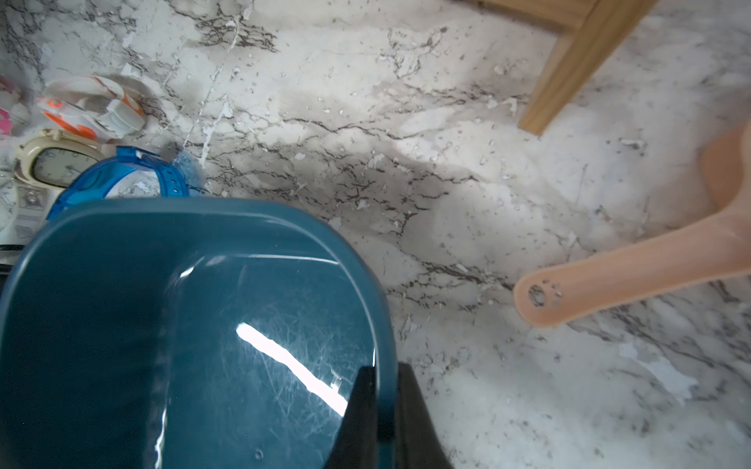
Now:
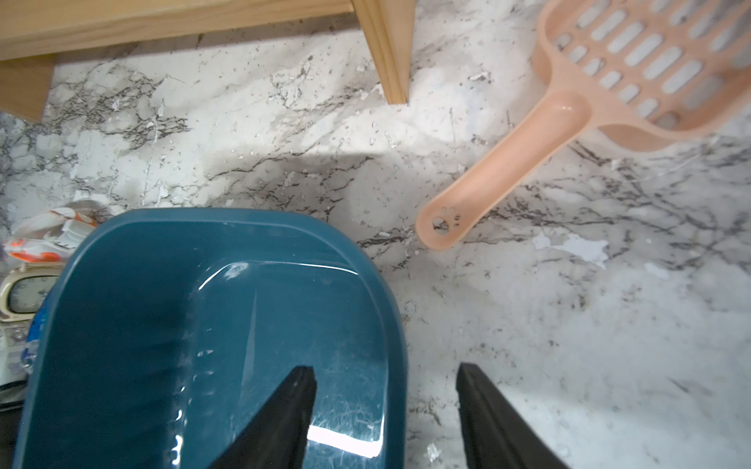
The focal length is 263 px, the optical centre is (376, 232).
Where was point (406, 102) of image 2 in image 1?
[538, 134]
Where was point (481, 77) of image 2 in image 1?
[634, 145]
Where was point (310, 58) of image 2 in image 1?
[443, 29]
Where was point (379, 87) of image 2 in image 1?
[513, 102]
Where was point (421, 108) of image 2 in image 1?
[552, 148]
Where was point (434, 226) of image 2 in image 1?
[531, 296]
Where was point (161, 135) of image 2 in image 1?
[240, 42]
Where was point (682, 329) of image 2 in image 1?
out of view
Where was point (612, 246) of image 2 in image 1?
[701, 388]
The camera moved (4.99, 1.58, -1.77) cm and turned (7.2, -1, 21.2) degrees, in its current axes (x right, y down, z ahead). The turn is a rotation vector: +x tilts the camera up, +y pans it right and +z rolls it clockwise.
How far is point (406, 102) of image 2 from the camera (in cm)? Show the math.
Same point in image 1: (538, 134)
Lens distortion: small, but non-square pixels can throw off triangulation
Depth ≈ 16.2 cm
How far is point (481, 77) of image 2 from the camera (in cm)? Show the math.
Same point in image 1: (634, 145)
Lens distortion: small, but non-square pixels can throw off triangulation
Depth ≈ 15.4 cm
